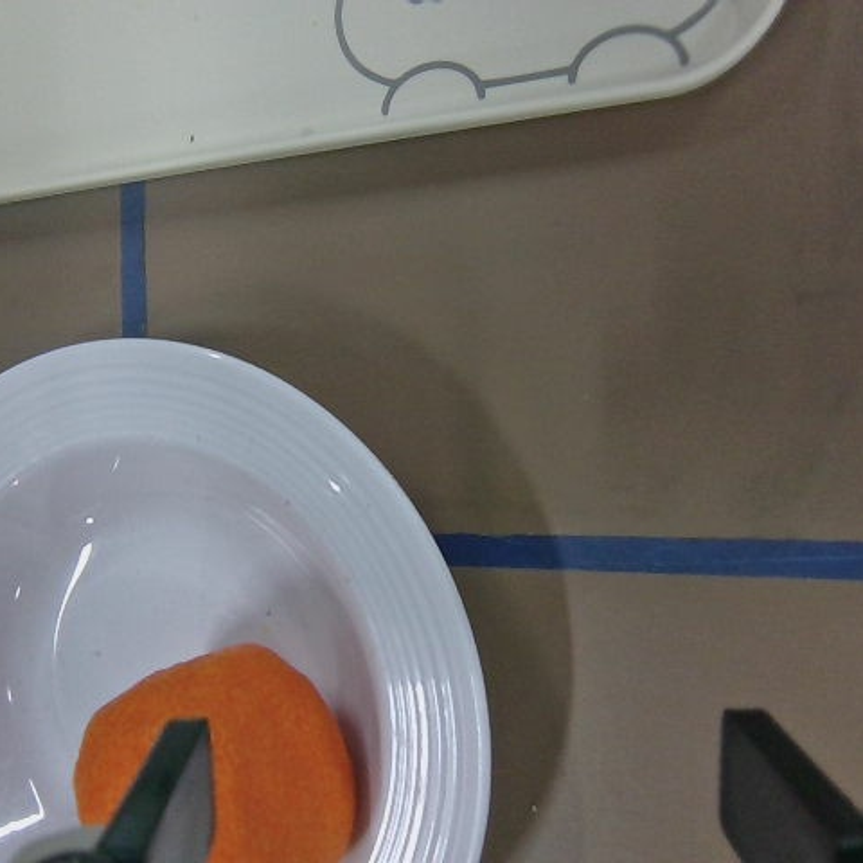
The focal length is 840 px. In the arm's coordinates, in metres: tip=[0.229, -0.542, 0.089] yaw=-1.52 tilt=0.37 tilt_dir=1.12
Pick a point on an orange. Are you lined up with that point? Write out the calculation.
Orange: pixel (281, 765)
Spot straight below the gripper: (536, 650)
Offset right in the picture ≈ -0.057 m
Offset up in the picture ≈ -0.022 m
Picture right, in the arm's axes = (cos(yaw), sin(yaw)) = (cos(-1.52), sin(-1.52)) = (0.051, -0.999)
Picture up, in the arm's axes = (-sin(yaw), cos(yaw)) = (0.999, 0.051)
Move = offset right × picture right + offset up × picture up = -0.057 × (0.051, -0.999) + (-0.022) × (0.999, 0.051) = (-0.025, 0.056) m
Target = tip + move = (0.229, -0.542) + (-0.025, 0.056) = (0.204, -0.486) m
Distance to move = √((-0.025)² + 0.056²) = 0.061 m
Lined up (within 0.02 m)? 0.061 ≥ 0.02, so no
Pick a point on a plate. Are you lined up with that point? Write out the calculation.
Plate: pixel (133, 504)
Spot straight below the gripper: (536, 650)
Offset right in the picture ≈ -0.123 m
Offset up in the picture ≈ 0.043 m
Picture right, in the arm's axes = (cos(yaw), sin(yaw)) = (cos(-1.52), sin(-1.52)) = (0.051, -0.999)
Picture up, in the arm's axes = (-sin(yaw), cos(yaw)) = (0.999, 0.051)
Move = offset right × picture right + offset up × picture up = -0.123 × (0.051, -0.999) + 0.043 × (0.999, 0.051) = (0.037, 0.125) m
Target = tip + move = (0.229, -0.542) + (0.037, 0.125) = (0.266, -0.417) m
Distance to move = √(0.037² + 0.125²) = 0.130 m
Lined up (within 0.02 m)? 0.130 ≥ 0.02, so no
